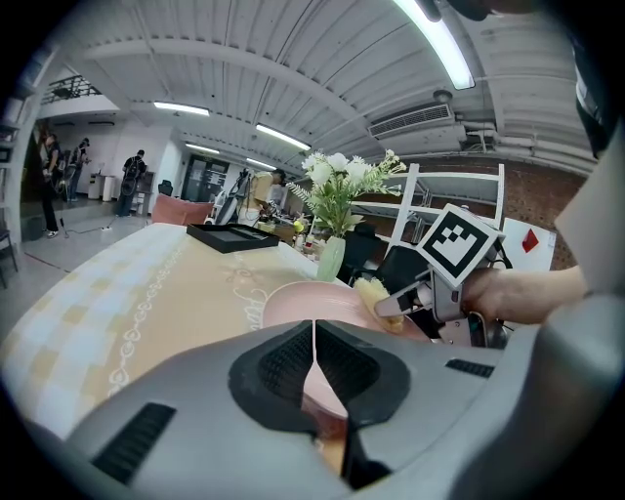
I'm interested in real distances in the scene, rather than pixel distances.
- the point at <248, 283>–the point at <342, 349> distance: 24 centimetres
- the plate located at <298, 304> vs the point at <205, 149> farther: the point at <205, 149>
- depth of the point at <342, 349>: 7 centimetres
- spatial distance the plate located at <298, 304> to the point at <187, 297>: 17 centimetres
